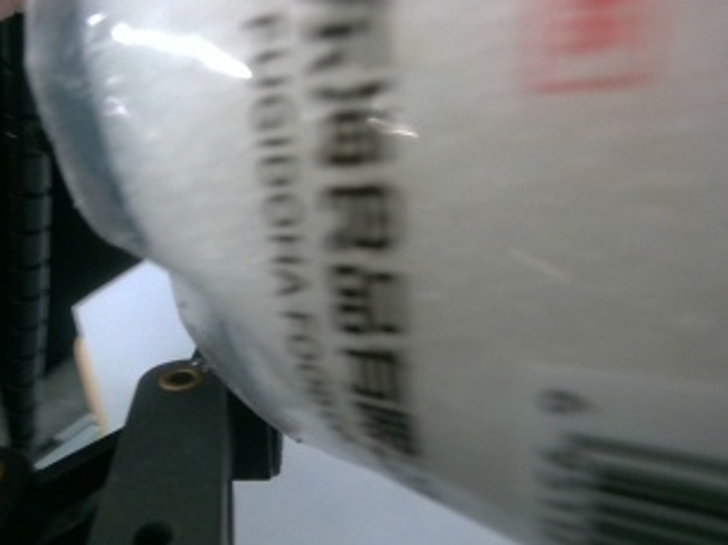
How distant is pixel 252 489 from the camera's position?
228 mm

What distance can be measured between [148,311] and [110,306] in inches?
1.51

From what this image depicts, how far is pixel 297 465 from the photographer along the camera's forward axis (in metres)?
0.23

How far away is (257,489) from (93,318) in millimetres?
199

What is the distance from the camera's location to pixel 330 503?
214 millimetres

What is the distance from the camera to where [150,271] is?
36.5 cm

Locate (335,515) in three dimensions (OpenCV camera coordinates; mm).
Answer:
(-12, 99, 210)

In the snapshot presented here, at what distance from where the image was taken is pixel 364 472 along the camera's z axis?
21.8 centimetres

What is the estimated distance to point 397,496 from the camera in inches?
8.18

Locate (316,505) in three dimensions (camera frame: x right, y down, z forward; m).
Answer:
(-0.020, 0.098, 0.215)

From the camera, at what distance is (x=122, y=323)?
33.6 centimetres

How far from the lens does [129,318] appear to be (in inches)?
13.28

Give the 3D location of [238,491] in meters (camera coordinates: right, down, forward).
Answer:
(-0.057, 0.099, 0.230)

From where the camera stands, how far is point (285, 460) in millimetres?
233
